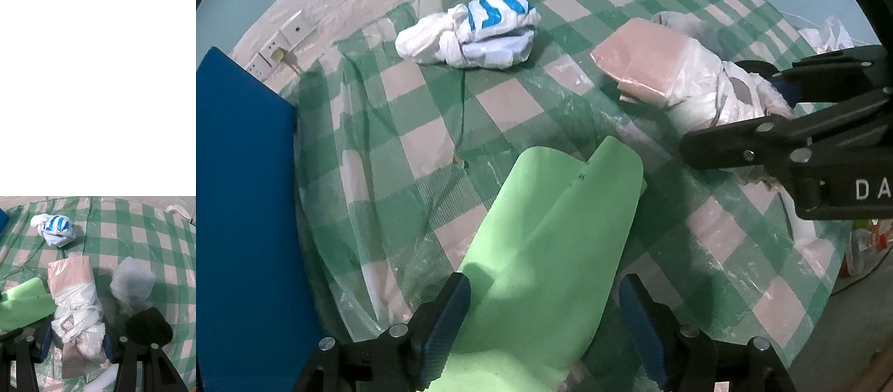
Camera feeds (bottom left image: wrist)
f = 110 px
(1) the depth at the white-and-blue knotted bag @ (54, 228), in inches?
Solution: 5.0 in
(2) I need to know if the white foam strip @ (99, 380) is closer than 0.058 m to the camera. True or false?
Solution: false
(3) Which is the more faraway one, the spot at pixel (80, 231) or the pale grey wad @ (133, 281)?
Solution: the spot at pixel (80, 231)
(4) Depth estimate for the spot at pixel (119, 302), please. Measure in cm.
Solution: 15.9 cm
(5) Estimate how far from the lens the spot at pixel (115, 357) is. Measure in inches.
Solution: 2.6 in
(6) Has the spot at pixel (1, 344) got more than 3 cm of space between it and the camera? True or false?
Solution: true
